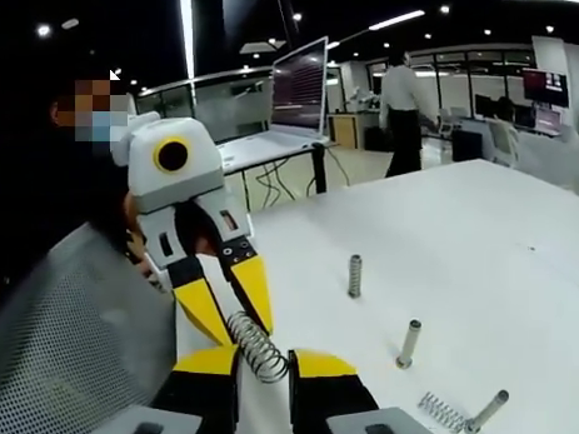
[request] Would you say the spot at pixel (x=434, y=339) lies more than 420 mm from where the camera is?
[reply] no
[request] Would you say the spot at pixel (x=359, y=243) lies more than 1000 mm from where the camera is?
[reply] no
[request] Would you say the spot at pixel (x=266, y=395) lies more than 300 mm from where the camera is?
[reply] no
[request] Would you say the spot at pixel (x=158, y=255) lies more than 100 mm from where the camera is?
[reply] yes
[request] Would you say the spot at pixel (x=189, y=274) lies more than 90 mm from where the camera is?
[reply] yes
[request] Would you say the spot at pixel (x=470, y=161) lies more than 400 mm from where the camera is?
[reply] yes
